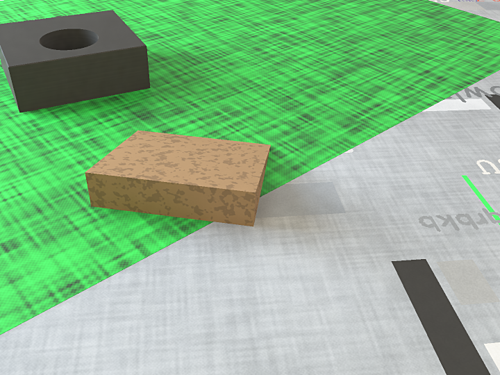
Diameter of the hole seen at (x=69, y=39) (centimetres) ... 3.6
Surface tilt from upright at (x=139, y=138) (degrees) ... 75
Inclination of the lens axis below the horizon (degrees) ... 37
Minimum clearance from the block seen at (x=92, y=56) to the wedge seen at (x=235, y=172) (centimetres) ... 4.8
